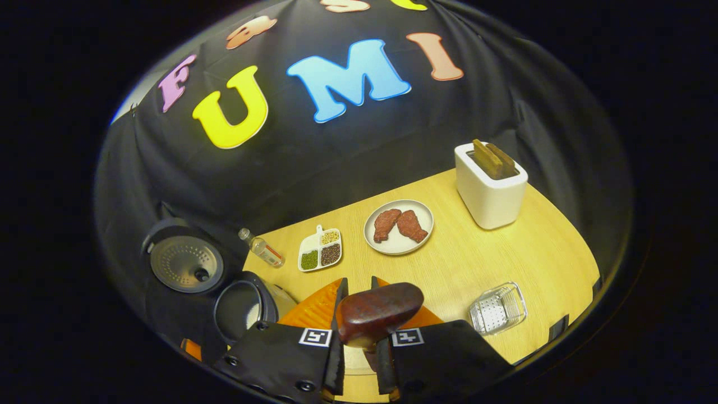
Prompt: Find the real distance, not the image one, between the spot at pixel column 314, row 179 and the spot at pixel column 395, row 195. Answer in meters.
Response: 0.304 meters

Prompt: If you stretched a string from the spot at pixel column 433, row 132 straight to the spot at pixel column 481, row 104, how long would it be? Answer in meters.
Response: 0.321 meters

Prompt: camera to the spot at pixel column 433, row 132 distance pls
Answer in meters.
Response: 0.610 meters

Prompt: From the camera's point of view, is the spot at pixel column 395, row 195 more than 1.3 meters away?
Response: No

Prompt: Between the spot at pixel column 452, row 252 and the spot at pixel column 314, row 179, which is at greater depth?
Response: The spot at pixel column 314, row 179

